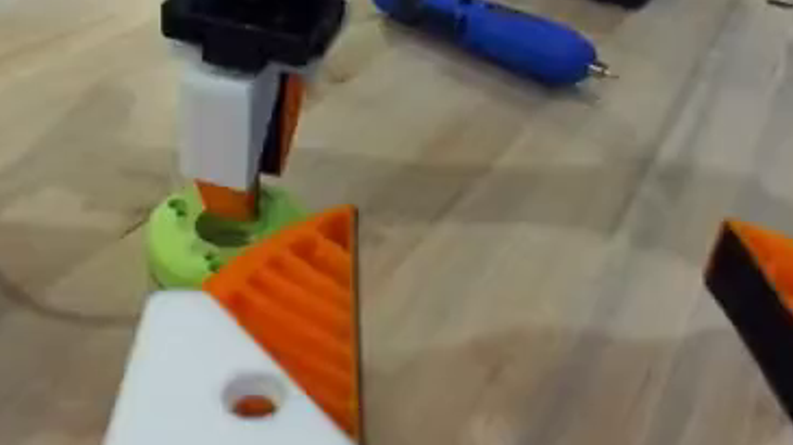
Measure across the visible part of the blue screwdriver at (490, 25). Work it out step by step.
True span ≈ 4.1 cm
Edge pixels: (481, 54), (498, 5)
Span in the image = √((498 - 481)² + (54 - 5)²) = 52 px
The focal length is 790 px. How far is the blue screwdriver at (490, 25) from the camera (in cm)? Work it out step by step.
Distance = focal length · true span / span in the image = 790 · 4.1 / 52 = 62.3 cm
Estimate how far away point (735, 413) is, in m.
0.373
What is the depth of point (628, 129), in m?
0.584
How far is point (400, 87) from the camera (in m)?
0.606
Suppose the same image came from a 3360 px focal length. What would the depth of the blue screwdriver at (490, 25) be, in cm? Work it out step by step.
Distance = focal length · true span / span in the image = 3360 · 4.1 / 52 = 264.9 cm
